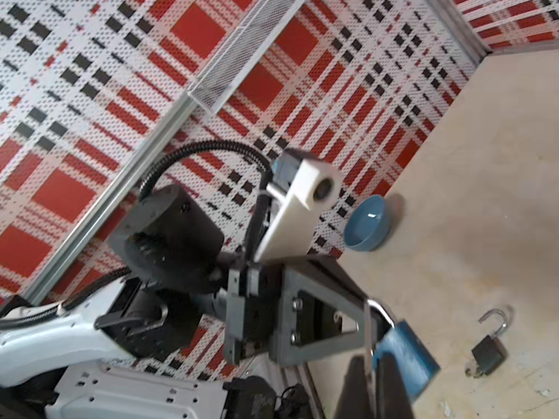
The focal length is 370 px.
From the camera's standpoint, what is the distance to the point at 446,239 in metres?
0.563

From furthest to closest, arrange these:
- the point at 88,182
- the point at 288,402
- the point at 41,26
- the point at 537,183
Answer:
the point at 88,182, the point at 41,26, the point at 288,402, the point at 537,183

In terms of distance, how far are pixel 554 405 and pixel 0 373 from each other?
0.564 m

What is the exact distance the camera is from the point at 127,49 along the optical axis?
2.332 ft

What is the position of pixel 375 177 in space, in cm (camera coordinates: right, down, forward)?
(23.1, -7.1, 85.3)

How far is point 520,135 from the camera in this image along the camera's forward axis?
0.533 metres

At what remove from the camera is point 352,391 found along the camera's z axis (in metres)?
0.082

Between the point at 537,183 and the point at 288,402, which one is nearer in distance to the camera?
the point at 537,183

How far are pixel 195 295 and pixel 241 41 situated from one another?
1.589 ft

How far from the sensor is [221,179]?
79.9 centimetres

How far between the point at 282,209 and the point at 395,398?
0.218 meters

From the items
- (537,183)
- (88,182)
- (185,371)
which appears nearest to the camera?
(537,183)

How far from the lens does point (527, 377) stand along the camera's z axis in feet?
1.180

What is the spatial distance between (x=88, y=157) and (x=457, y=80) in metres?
0.793

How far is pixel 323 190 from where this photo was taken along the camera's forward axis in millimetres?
288

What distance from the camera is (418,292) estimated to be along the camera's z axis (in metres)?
0.558

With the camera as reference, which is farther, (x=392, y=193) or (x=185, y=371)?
(x=185, y=371)

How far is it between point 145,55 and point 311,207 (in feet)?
1.860

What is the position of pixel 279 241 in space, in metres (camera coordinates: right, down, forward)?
(0.003, 0.022, 0.301)

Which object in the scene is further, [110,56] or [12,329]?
[110,56]

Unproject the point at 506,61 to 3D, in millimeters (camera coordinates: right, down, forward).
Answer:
(471, -289, 669)

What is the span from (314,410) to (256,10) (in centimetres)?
64.7

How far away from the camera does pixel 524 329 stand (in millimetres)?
384
